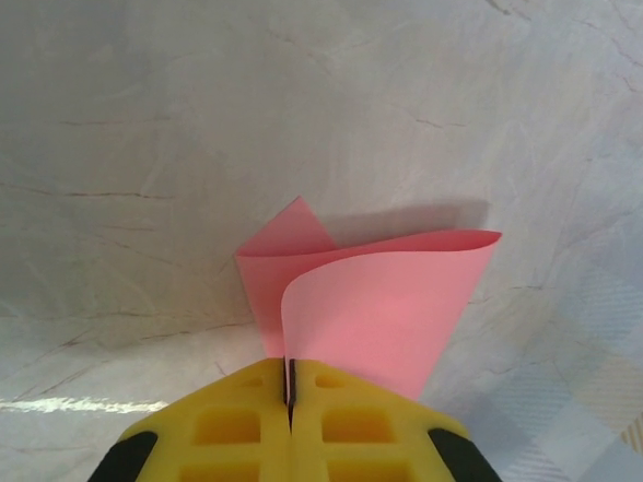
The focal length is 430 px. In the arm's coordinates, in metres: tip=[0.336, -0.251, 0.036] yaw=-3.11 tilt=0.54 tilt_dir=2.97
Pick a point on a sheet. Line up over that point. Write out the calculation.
Sheet: pixel (381, 307)
Spot straight below the gripper: (255, 334)
Offset right in the picture ≈ 0.035 m
Offset up in the picture ≈ -0.004 m
Picture right, in the arm's axes = (cos(yaw), sin(yaw)) = (cos(-3.11), sin(-3.11)) = (-1.000, -0.032)
Picture up, in the arm's axes = (-sin(yaw), cos(yaw)) = (0.032, -1.000)
Move = offset right × picture right + offset up × picture up = 0.035 × (-1.000, -0.032) + (-0.004) × (0.032, -1.000) = (-0.035, 0.003) m
Goal = tip + move = (0.336, -0.251) + (-0.035, 0.003) = (0.301, -0.248) m
Distance to move = √((-0.035)² + 0.003²) = 0.035 m
Lined up before the move (within 0.02 m)? 0.035 ≥ 0.02, so no
